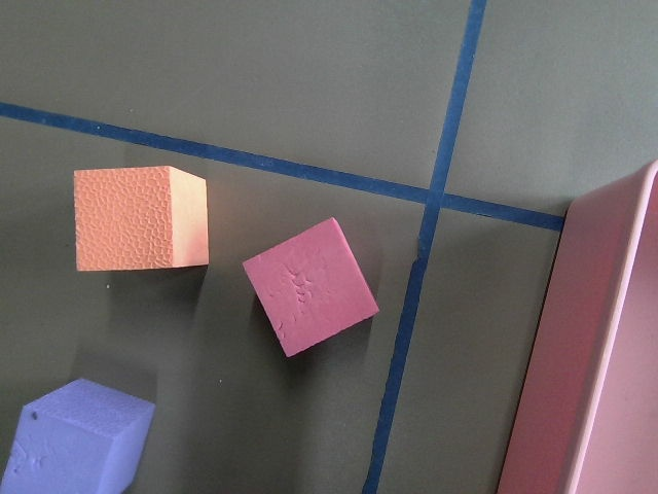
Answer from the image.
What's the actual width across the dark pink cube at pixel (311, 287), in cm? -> about 6.0 cm
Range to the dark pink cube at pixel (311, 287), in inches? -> about 10.8 in
